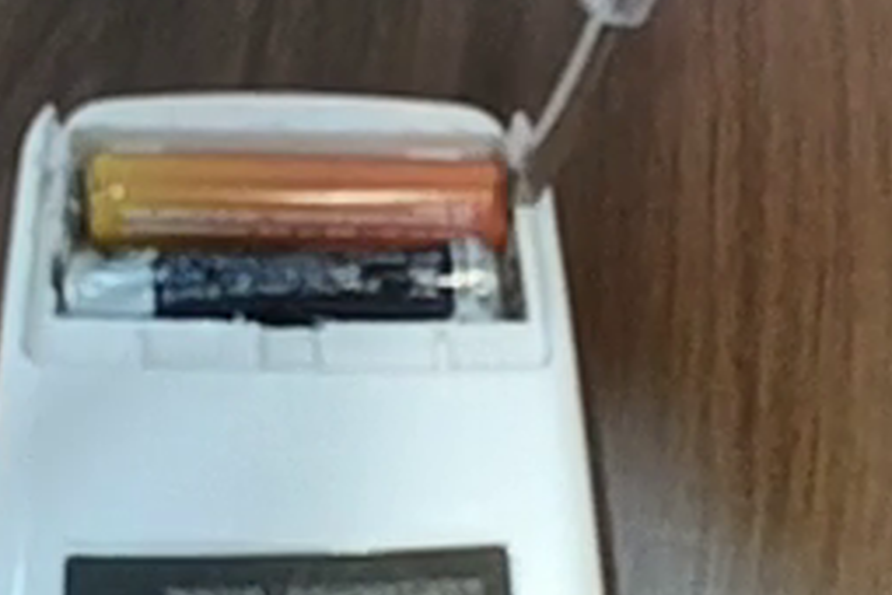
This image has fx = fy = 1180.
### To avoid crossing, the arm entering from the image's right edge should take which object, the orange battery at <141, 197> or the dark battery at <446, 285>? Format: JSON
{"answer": "the dark battery"}

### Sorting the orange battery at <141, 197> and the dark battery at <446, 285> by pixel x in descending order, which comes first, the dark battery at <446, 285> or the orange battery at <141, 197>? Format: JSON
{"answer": "the dark battery"}

